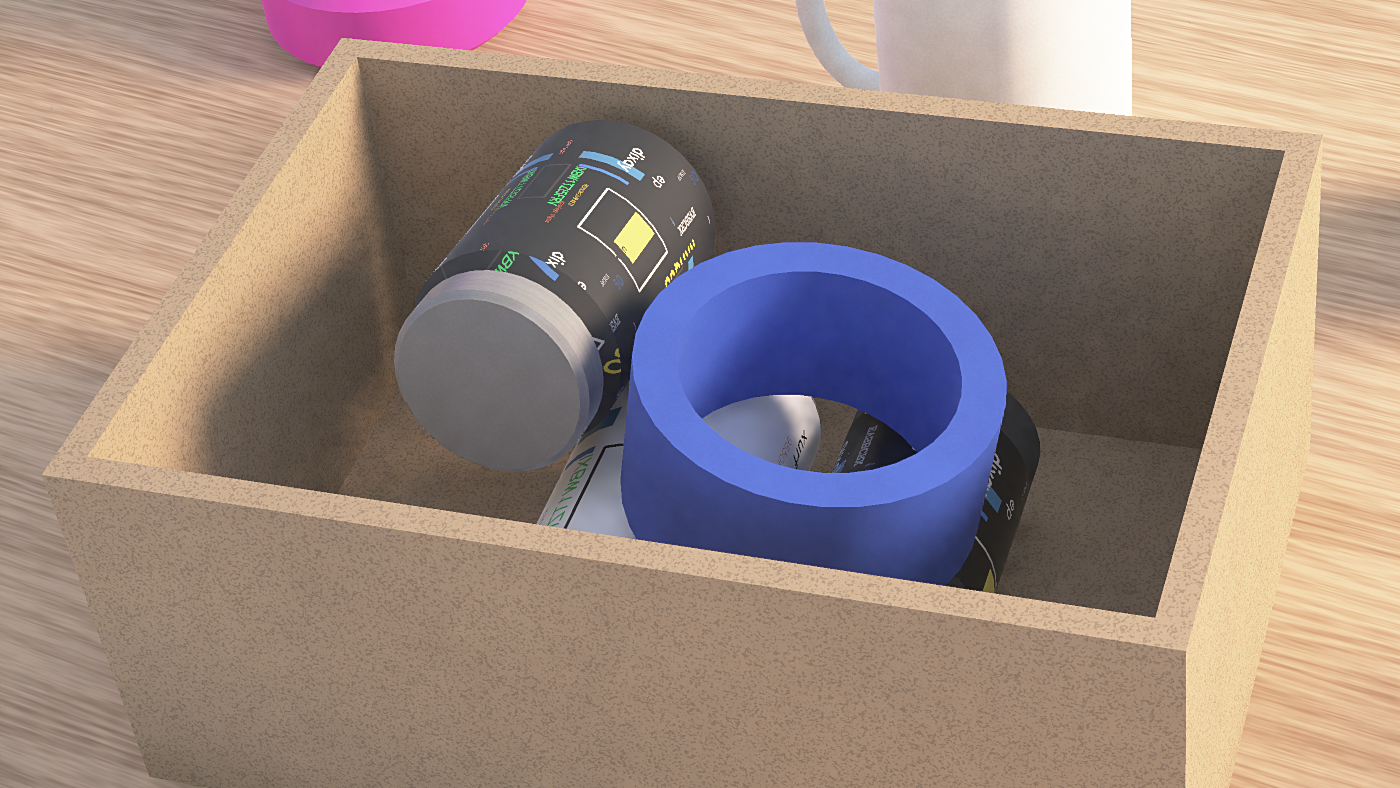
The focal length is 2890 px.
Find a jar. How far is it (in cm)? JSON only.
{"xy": [551, 295], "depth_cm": 77.8}
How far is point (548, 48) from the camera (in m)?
1.088
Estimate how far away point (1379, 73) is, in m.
1.020
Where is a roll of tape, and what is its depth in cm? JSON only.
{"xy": [828, 350], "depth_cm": 81.2}
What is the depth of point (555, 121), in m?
0.876
